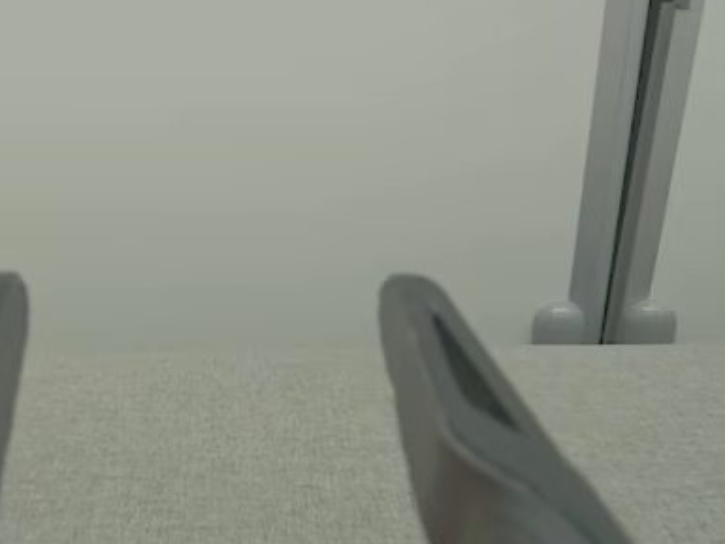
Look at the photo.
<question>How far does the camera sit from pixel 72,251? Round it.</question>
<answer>It's about 70 cm away.</answer>
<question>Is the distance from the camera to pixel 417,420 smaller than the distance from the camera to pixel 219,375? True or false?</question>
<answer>true</answer>
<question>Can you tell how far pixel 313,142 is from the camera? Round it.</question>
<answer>Around 68 cm.</answer>
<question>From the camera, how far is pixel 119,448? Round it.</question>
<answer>Maybe 36 cm.</answer>
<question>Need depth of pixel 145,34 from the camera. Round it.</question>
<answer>The depth is 63 cm.</answer>
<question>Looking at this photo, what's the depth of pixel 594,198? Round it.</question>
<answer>72 cm, roughly.</answer>
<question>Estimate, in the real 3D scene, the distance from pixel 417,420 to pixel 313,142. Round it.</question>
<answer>Estimated: 60 cm.</answer>
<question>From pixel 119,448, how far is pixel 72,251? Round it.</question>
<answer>37 cm or so.</answer>
